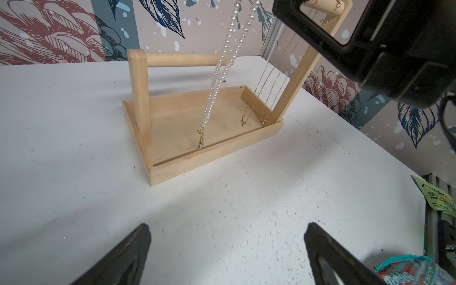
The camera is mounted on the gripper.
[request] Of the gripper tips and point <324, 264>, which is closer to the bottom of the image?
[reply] Point <324, 264> is closer to the bottom edge than the gripper tips.
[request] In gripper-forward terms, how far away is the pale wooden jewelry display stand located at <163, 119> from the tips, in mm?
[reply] Approx. 247 mm.
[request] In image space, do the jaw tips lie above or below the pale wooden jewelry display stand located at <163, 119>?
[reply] The jaw tips appear below the pale wooden jewelry display stand located at <163, 119> in the photo.
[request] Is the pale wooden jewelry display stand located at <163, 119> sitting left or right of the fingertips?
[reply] Looks like left.
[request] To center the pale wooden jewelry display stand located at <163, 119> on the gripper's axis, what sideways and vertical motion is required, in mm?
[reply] Move 128 mm left and 25 mm down.
